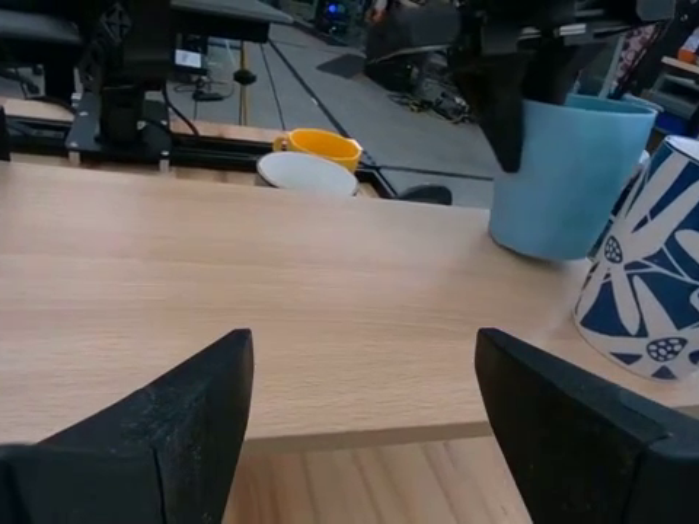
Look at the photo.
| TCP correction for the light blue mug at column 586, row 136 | Right: 136 mm and up: 31 mm |
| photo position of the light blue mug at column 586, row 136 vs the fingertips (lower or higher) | Higher |
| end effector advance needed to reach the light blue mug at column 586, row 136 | 177 mm |
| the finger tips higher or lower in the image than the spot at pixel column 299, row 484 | Higher |
